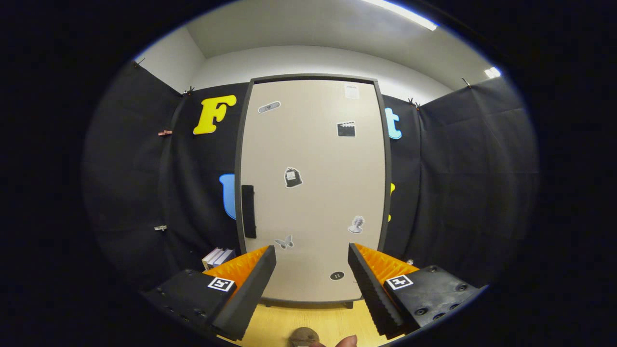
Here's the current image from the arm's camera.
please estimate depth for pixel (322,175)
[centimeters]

About 35.8 centimeters.

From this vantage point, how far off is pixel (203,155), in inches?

That's 31.4 inches.

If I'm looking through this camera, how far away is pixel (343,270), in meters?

It's 0.360 meters away.

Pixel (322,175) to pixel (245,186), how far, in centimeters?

Straight line: 18.4 centimeters.

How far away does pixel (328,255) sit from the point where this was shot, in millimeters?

360 millimeters from the camera.

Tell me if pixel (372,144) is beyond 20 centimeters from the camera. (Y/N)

Y

